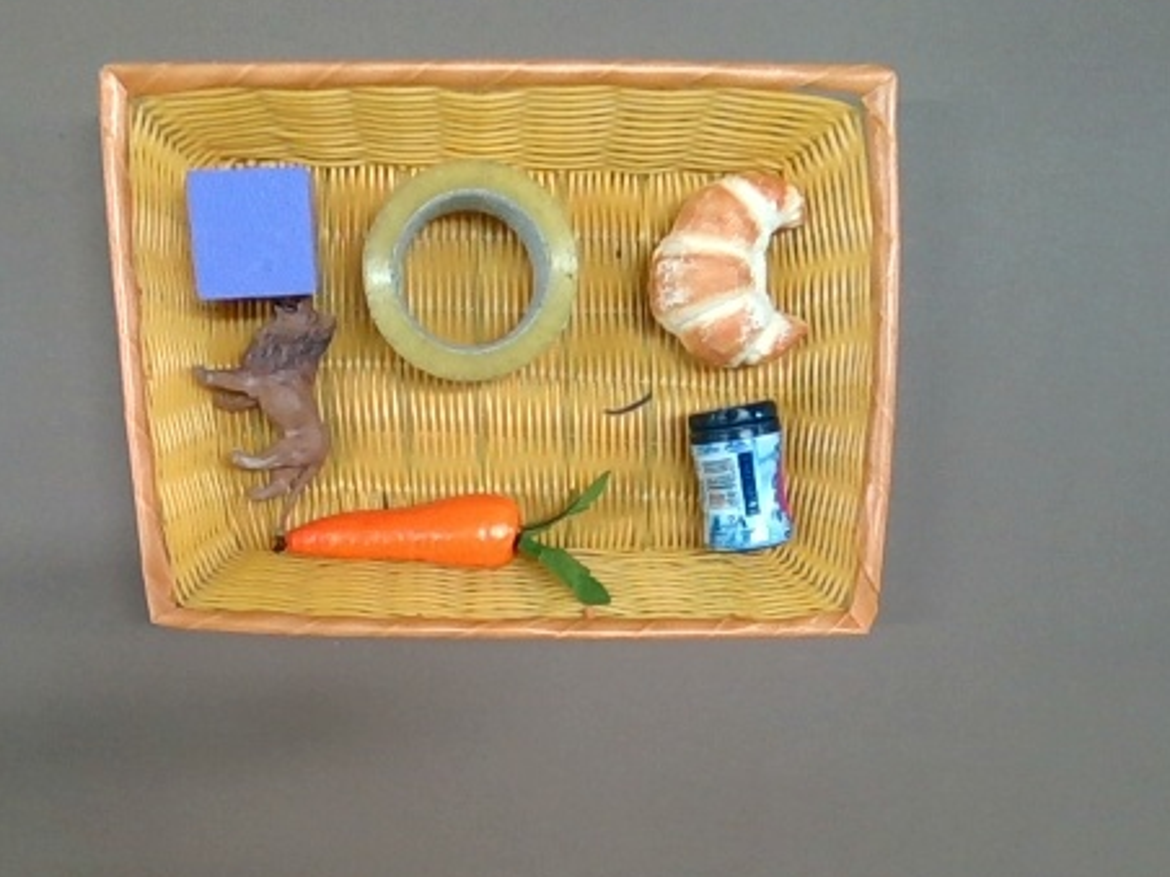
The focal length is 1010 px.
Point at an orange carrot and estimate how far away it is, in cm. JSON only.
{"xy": [410, 531], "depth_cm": 55.5}
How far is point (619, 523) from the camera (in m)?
0.579
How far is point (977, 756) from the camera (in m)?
0.604
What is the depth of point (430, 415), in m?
0.569
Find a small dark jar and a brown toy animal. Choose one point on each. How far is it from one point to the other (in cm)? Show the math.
Small dark jar: pixel (739, 474), depth ~ 53.0 cm
Brown toy animal: pixel (280, 394), depth ~ 53.8 cm
Gap across the image ~ 24.8 cm
Depth gap = 53.8 - 53.0 = 0.8 cm
Straight-line distance = sqrt(gap across the image**2 + depth gap**2) = sqrt(24.8**2 + 0.8**2) = 24.8 cm
